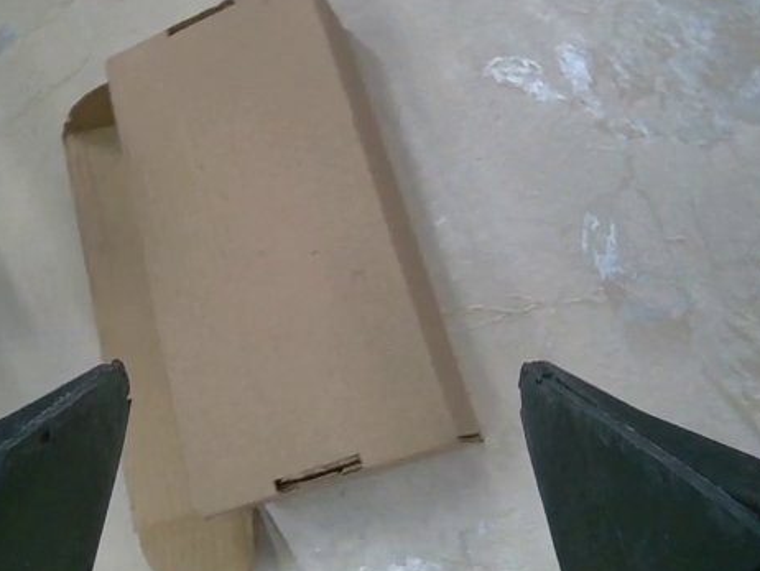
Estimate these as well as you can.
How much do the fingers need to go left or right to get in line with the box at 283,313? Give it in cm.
1.5 cm to the left
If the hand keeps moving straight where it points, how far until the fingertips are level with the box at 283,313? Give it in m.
0.061 m
